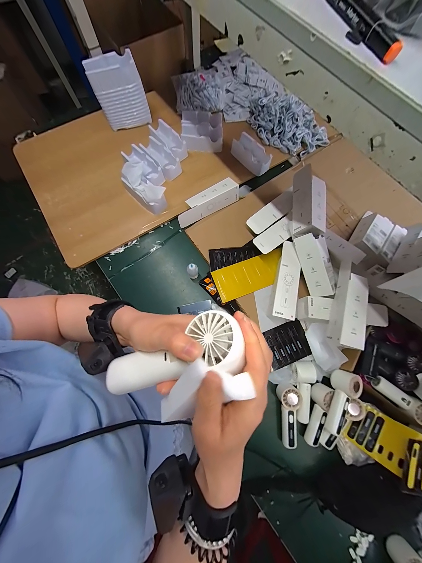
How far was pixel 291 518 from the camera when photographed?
1.642ft

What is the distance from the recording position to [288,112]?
772 mm

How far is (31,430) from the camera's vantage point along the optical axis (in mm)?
162

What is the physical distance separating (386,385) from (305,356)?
0.666ft

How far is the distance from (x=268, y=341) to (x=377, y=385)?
0.965 feet

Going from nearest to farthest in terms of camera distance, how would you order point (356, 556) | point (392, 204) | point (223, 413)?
point (223, 413)
point (356, 556)
point (392, 204)

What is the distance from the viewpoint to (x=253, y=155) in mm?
748

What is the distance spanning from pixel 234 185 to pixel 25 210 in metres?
1.671

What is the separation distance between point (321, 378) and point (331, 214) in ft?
1.903

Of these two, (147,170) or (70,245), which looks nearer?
(70,245)

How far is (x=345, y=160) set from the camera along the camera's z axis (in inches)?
29.94

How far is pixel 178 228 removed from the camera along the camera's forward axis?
69.3 centimetres

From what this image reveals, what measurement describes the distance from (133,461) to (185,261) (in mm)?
517

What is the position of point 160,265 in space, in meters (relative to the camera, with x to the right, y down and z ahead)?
(-0.175, -0.054, 0.652)

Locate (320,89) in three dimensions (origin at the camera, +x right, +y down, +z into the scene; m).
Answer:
(0.140, -0.244, 0.242)

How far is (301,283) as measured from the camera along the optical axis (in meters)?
0.590

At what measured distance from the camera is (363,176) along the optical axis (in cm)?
75.2

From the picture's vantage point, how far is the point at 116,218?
26.78 inches

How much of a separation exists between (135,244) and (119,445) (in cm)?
57.3

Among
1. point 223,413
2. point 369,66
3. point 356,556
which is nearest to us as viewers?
point 223,413

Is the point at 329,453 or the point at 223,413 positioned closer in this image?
the point at 223,413

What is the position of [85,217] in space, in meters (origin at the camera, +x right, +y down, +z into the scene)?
(-0.448, -0.228, 0.678)

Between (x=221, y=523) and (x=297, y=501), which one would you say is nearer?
(x=221, y=523)
